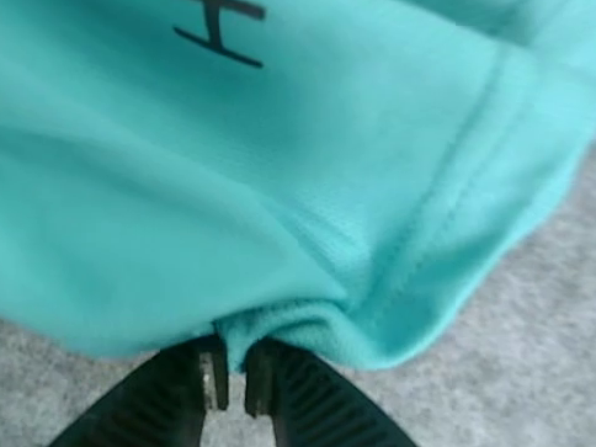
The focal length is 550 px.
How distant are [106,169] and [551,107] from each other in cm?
9.2

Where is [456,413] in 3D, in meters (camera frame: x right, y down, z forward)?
(0.040, 0.048, 0.137)

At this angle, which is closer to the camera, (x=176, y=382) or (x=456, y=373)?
(x=176, y=382)

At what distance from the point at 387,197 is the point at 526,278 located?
4.0cm

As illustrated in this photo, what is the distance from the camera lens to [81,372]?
133 mm

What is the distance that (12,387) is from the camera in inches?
5.27

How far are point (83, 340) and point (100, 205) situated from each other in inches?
1.19

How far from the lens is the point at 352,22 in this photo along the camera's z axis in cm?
11.0

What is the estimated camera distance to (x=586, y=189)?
124 millimetres

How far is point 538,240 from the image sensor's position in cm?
12.7

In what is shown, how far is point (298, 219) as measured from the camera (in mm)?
120

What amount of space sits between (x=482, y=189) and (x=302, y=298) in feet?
0.148

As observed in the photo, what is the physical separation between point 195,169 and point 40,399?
0.231 ft

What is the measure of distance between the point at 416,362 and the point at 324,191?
0.162 feet

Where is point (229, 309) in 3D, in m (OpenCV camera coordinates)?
(-0.015, 0.019, 0.121)

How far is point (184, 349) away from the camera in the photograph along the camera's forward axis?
115mm

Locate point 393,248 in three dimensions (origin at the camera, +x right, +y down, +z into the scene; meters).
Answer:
(0.021, 0.005, 0.123)

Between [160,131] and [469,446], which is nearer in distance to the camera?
[160,131]

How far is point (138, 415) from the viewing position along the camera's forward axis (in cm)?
9.5

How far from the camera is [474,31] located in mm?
111
